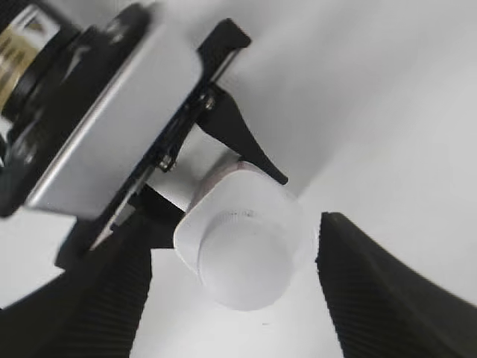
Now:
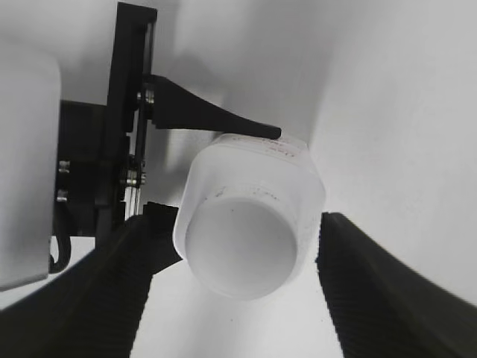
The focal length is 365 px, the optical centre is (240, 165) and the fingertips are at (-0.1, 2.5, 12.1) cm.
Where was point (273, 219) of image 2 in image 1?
[278, 247]
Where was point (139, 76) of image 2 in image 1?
[206, 80]
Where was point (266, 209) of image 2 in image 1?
[274, 239]
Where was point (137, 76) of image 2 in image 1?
[206, 79]
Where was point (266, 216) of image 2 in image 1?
[272, 245]
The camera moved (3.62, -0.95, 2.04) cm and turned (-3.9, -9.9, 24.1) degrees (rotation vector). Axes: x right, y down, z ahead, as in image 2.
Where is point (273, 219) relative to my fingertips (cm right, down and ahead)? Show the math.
Same point in image 1: (278, 247)
Lens distortion: small
With the camera's turn undone = (278, 247) rotated by (3.9, 9.9, -24.1) degrees = (367, 188)
Disparity in x = 367 - 273 = 94 px
Pixels from centre = 367 - 240 = 127 px
Depth = (focal length * move right - pixels from centre * move ahead) / disparity = (365 * 3.62 - 127 * 2.04) / 94 = (1321.3 - 259.08) / 94 = 1062.22 / 94 = 11.3 cm
Right of the camera = (x - centre x) * depth / focal length = (273 - 240) * 11.3 / 365 = 1.0 cm
Down from the camera = (y - centre y) * depth / focal length = (219 - 165) * 11.3 / 365 = 1.7 cm
Offset = (right, down, depth) - fingertips = (1.0, 1.7, 11.3) - (-0.1, 2.5, 12.1) = (1.1, -0.8, -0.8) cm
Between the fingers? maybe
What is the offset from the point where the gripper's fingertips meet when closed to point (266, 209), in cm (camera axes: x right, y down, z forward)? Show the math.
Same point in image 1: (274, 239)
Lens distortion: small
With the camera's turn undone = (274, 239) rotated by (3.9, 9.9, -24.1) degrees = (360, 182)
Disparity in x = 360 - 266 = 94 px
Pixels from centre = 360 - 240 = 120 px
Depth = (focal length * move right - pixels from centre * move ahead) / disparity = (365 * 3.62 - 120 * 2.04) / 94 = (1321.3 - 244.8) / 94 = 1076.5 / 94 = 11.5 cm
Right of the camera = (x - centre x) * depth / focal length = (266 - 240) * 11.5 / 365 = 0.8 cm
Down from the camera = (y - centre y) * depth / focal length = (209 - 165) * 11.5 / 365 = 1.4 cm
Offset = (right, down, depth) - fingertips = (0.8, 1.4, 11.5) - (-0.1, 2.5, 12.1) = (0.9, -1.1, -0.6) cm
Between the fingers? maybe
